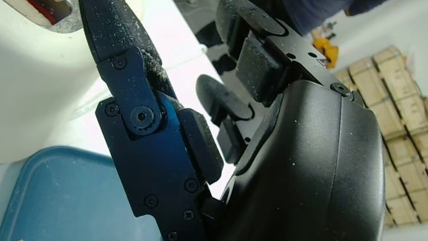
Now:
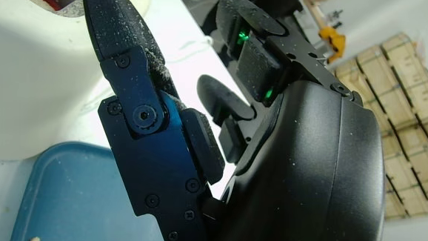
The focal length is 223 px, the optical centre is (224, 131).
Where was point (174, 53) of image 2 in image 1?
[169, 59]
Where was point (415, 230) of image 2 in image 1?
[402, 240]
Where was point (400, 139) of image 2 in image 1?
[388, 149]
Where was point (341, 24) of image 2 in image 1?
[335, 35]
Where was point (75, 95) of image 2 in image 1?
[66, 103]
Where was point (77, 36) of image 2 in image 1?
[69, 51]
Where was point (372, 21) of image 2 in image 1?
[365, 34]
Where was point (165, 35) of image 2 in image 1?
[159, 42]
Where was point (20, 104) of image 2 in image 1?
[11, 111]
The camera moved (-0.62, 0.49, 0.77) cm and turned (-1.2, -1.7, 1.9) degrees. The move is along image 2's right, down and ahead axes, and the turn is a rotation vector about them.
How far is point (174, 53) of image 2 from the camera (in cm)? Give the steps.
Match in image 1: (169, 59)
Lens distortion: small
Without the rotation = (169, 59) rotated by (1.2, 1.7, -1.9) degrees = (173, 56)
Disparity in y = 56 - 53 = 3 px, too small to triangulate
Estimated depth ≈ 42.4 cm
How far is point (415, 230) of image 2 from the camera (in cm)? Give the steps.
Match in image 1: (402, 240)
Lens distortion: small
Without the rotation = (402, 240) rotated by (1.2, 1.7, -1.9) degrees = (415, 231)
Disparity in y = 231 - 230 = 1 px, too small to triangulate
Estimated depth ≈ 301.3 cm
